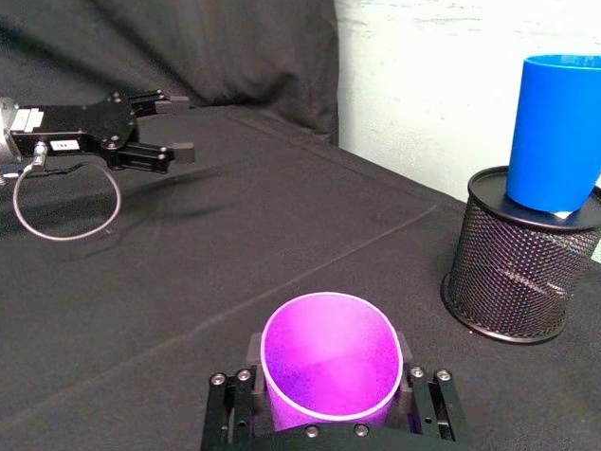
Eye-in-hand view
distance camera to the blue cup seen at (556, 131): 19.8 centimeters.
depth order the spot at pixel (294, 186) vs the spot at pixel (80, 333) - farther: The spot at pixel (294, 186).
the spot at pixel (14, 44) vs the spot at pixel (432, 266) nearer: The spot at pixel (432, 266).
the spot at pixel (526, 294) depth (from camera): 23.7 centimeters.
